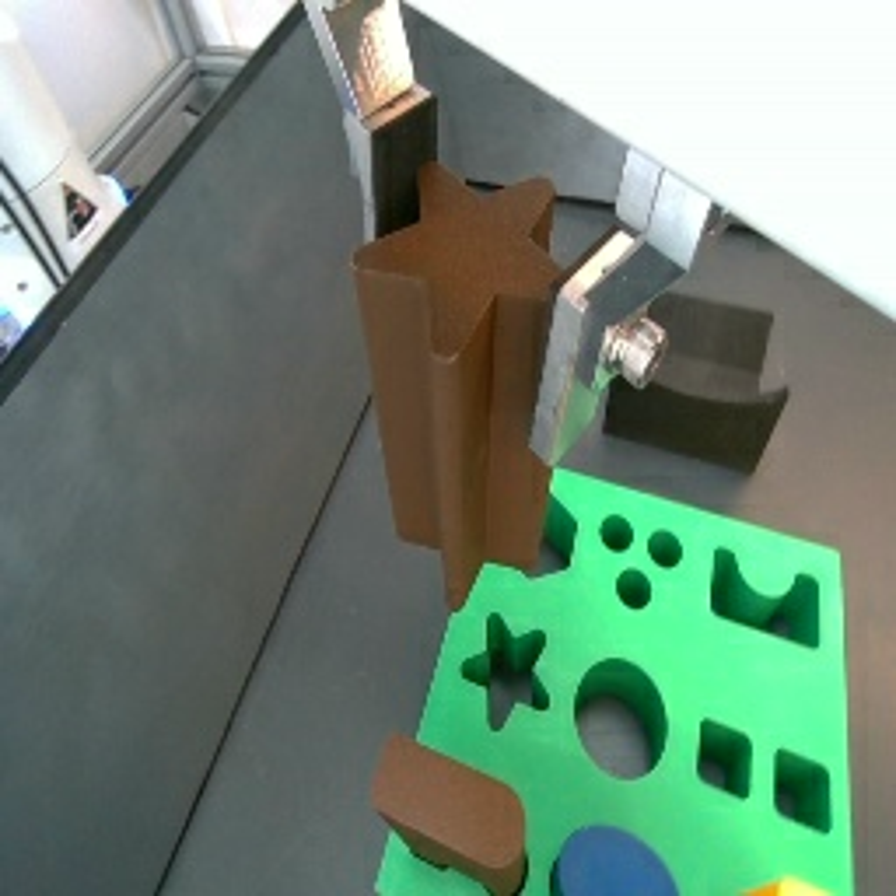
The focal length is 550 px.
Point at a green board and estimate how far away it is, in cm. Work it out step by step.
Location: (719, 635)
Edges: (432, 684), (845, 684)
Apparent size = 845 - 432 = 413 px
True size: about 23.9 cm
Distance = focal length * true size / apparent size = 550 * 23.9 / 413 = 31.8 cm
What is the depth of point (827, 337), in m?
0.48
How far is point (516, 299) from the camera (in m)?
0.12
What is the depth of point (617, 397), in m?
0.44
